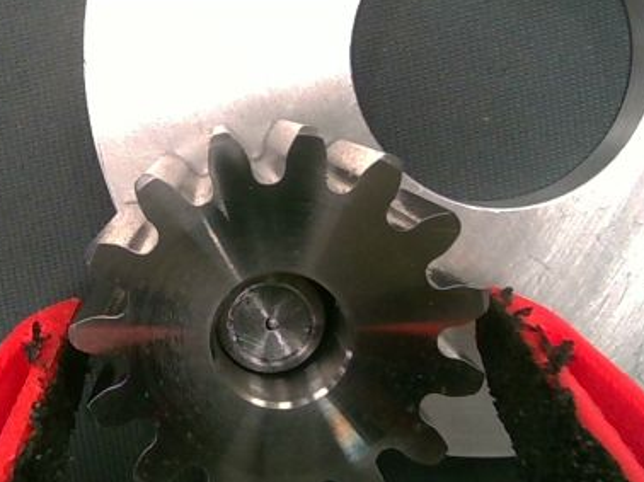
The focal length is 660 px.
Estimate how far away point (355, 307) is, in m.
0.079
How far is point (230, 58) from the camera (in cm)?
10.3
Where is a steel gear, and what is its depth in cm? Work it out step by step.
Pixel: (266, 315)
Edges: (201, 468), (379, 152)
Apparent span = sqrt((379 - 201)^2 + (468 - 152)^2) = 363 px
Physical span ≈ 4.5 cm
Depth = focal length * physical span / apparent span = 660 * 4.5 / 363 = 8.2 cm
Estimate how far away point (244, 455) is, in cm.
8.1
